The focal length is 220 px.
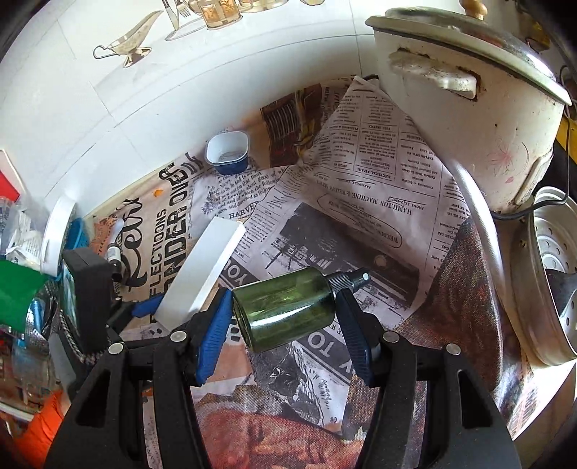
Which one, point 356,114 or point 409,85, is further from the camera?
point 356,114

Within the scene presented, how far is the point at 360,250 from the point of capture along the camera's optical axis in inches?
8.77

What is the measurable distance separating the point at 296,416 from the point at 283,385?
0.033 metres

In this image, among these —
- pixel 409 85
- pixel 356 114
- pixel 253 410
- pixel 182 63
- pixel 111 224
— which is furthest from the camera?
pixel 111 224

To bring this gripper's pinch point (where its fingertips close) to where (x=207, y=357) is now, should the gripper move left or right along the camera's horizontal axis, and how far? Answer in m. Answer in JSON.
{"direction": "left", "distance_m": 0.029}

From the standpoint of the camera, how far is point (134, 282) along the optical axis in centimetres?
28.1

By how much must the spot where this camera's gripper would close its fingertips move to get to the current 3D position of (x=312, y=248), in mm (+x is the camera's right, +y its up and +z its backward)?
(32, 26, -110)

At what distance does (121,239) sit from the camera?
1.148 feet

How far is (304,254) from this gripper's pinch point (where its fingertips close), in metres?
0.112

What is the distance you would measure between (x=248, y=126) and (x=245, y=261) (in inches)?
8.95

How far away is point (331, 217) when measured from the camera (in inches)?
10.00

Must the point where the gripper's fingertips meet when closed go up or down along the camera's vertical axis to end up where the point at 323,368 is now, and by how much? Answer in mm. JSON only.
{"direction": "down", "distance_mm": 78}

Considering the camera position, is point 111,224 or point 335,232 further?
point 111,224

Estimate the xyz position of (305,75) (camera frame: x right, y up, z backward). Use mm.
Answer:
(38, 263, -285)

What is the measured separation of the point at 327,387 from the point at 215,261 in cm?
17.6

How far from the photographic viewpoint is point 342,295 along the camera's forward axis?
0.348 feet

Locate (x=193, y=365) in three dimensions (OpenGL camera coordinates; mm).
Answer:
(-30, -43, -62)

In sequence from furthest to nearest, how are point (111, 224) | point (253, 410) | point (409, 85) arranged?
point (111, 224), point (253, 410), point (409, 85)

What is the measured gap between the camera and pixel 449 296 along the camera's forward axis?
0.142 meters

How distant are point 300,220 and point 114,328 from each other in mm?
225

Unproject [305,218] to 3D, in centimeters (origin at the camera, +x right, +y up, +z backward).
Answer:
(2.7, 2.4, -26.1)

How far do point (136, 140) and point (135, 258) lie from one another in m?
0.209

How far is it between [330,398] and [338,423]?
27 mm

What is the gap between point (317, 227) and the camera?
0.823ft

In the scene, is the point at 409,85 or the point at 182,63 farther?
the point at 182,63

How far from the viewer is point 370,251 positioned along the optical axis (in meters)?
0.218

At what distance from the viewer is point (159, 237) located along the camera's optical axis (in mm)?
318
